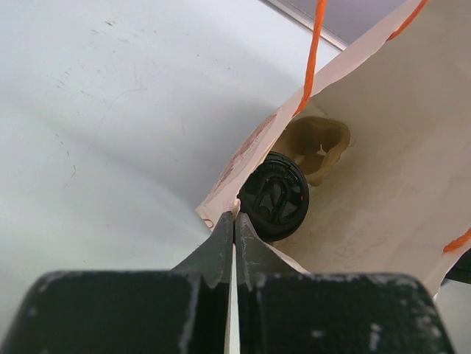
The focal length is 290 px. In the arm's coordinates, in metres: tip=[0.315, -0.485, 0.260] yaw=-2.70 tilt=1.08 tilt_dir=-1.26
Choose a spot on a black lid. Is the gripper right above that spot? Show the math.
Black lid: at (274, 195)
Spot straight below the gripper: (193, 226)
Gap right in the image ≈ 0.062 m
Gap up in the image ≈ 0.026 m
Image right, in the arm's axes = (cos(yaw), sin(yaw)) = (cos(-2.70), sin(-2.70)) = (-0.904, -0.427)
Image up, in the arm's axes = (-sin(yaw), cos(yaw)) = (0.427, -0.904)
Move = gap right * image right + gap up * image up = 0.062 * (-0.904, -0.427) + 0.026 * (0.427, -0.904) = (-0.045, -0.050) m
Goal = tip + move = (0.315, -0.485) + (-0.045, -0.050) = (0.270, -0.535) m
Length of the move = sqrt((-0.045)^2 + (-0.050)^2) = 0.067 m
Lined up (within 0.02 m)? 0.067 >= 0.02, so no
